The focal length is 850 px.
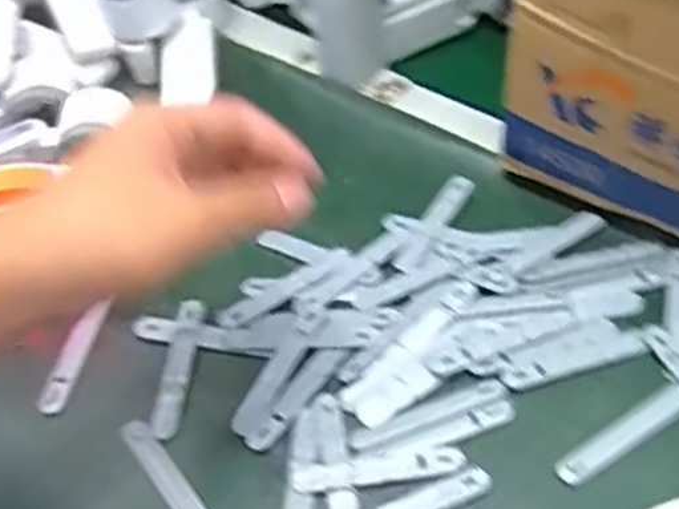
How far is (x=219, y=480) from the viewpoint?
1.575ft

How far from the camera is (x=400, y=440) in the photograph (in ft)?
1.575

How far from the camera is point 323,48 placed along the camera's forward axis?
0.699 metres

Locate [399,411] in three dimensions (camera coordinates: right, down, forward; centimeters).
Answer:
(3.5, 9.2, 49.2)

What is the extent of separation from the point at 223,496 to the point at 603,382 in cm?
22.9

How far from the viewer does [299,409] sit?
1.635ft

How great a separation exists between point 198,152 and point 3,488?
0.252m

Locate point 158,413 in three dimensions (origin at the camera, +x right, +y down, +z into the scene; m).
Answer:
(-0.107, 0.095, 0.506)

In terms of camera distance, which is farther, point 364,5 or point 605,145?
point 364,5

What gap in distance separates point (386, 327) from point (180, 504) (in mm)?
160

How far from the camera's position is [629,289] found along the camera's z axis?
0.530m

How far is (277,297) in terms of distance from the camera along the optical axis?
55.1 centimetres

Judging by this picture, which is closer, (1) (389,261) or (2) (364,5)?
(1) (389,261)

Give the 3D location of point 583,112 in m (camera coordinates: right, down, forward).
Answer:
(0.146, -0.085, 0.505)

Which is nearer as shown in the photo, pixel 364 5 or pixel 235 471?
pixel 235 471

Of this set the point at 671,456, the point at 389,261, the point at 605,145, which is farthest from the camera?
the point at 389,261

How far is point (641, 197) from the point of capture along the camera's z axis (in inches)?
20.77

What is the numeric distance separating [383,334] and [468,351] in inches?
2.15

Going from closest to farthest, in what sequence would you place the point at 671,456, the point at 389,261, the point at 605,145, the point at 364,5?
the point at 671,456, the point at 605,145, the point at 389,261, the point at 364,5

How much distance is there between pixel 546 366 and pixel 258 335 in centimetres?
17.9

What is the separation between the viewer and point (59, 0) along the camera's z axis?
0.731 meters

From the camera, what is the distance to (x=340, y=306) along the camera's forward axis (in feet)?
1.779

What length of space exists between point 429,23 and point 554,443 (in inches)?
15.11
